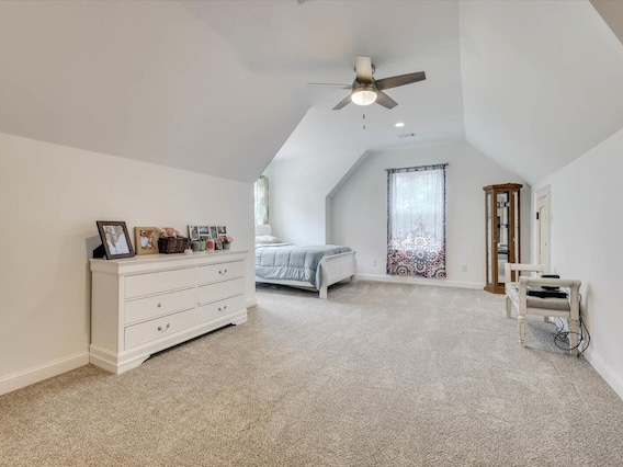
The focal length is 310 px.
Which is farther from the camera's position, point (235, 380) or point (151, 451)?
point (235, 380)

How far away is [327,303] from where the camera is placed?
4.42m

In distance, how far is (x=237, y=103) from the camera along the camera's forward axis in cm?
306

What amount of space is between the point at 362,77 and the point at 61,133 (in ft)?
7.85

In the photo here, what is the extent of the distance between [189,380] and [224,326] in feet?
3.83

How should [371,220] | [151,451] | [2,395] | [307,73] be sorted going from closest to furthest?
[151,451], [2,395], [307,73], [371,220]

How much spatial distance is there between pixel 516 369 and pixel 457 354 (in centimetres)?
42

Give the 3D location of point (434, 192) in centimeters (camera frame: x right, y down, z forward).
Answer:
(231, -77, 576)

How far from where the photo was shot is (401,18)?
7.28 ft

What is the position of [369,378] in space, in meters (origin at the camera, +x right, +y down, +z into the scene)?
(0.41, 1.05, 2.21)

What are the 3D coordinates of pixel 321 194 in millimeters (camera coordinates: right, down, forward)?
(221, -832, 6530)

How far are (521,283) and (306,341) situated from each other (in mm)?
2044

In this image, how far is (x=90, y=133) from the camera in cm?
237

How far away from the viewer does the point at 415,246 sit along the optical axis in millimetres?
5944

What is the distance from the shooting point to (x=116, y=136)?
253 centimetres

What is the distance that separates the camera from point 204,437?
5.18 ft

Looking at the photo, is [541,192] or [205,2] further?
[541,192]

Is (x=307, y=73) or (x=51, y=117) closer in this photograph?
(x=51, y=117)

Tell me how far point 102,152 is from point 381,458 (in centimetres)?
294

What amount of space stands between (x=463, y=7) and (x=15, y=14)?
8.69 ft

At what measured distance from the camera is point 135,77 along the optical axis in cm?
226

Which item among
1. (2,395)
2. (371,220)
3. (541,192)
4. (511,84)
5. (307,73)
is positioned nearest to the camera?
(2,395)

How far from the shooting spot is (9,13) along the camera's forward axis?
62.8 inches
